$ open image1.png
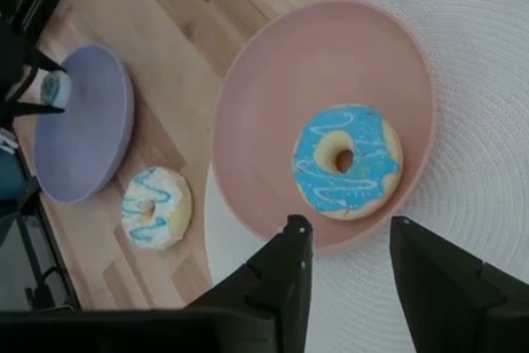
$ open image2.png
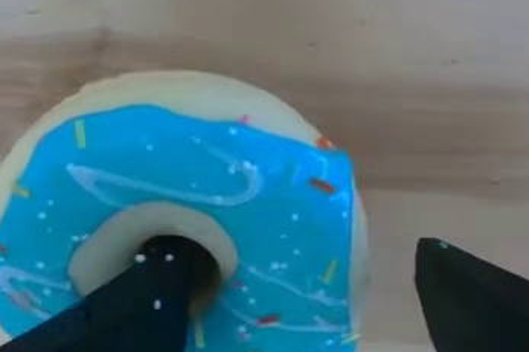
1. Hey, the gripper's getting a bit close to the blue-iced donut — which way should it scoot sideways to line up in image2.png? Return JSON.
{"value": "left"}
